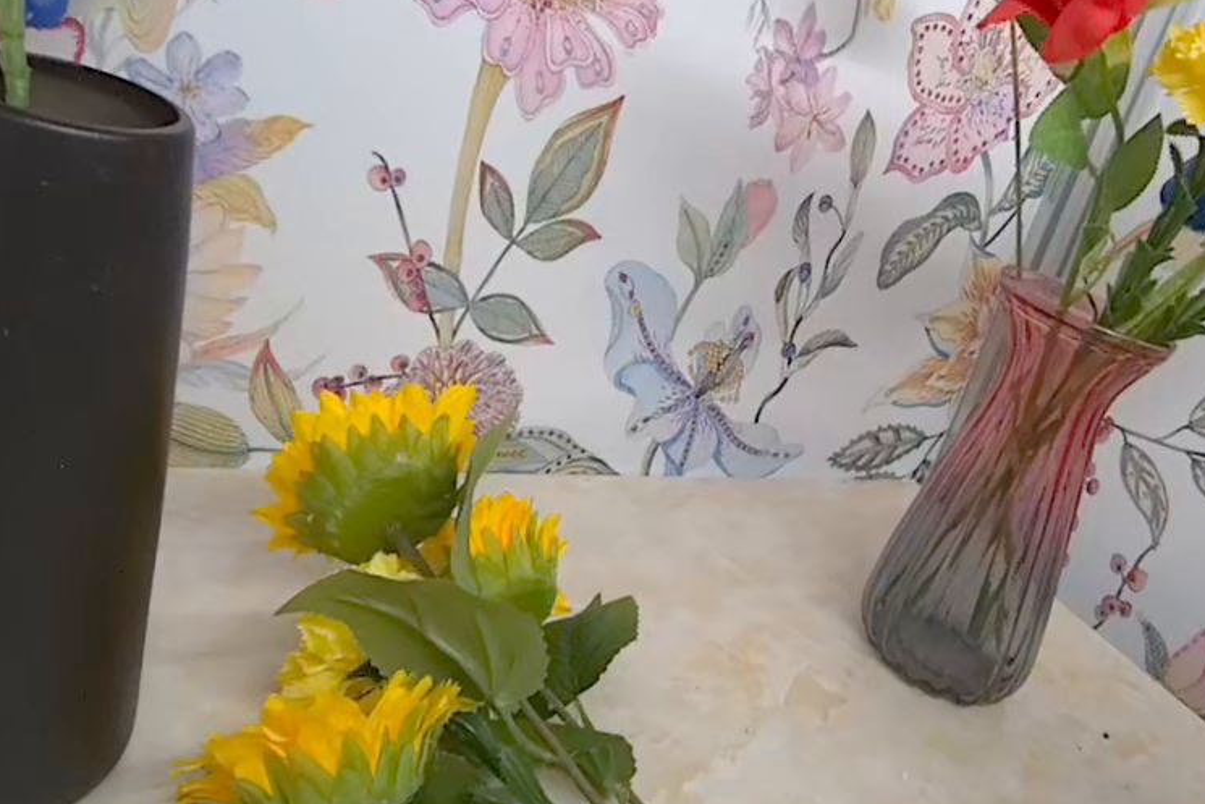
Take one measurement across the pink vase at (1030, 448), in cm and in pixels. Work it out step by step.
Actual size ≈ 20.9 cm
Edge pixels: (922, 687), (1089, 320)
Size in pixels = √((1089 − 922)² + (687 − 320)²) = 403 px
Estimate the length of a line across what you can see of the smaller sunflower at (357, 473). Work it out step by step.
Actual size ≈ 7.8 cm
Edge pixels: (269, 473), (465, 473)
Size in pixels = 465 − 269 = 196 px
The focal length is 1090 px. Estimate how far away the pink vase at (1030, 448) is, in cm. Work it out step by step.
Distance = focal length × actual size / size in pixels = 1090 × 20.9 / 403 = 56.5 cm
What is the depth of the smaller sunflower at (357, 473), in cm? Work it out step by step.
Distance = focal length × actual size / size in pixels = 1090 × 7.8 / 196 = 43.4 cm
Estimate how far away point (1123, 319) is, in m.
0.540
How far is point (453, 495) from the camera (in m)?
0.442
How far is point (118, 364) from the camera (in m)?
0.307
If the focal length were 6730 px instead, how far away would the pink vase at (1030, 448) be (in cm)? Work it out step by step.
Distance = focal length × actual size / size in pixels = 6730 × 20.9 / 403 = 349.0 cm
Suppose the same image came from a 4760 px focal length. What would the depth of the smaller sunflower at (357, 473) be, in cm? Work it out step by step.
Distance = focal length × actual size / size in pixels = 4760 × 7.8 / 196 = 189.4 cm
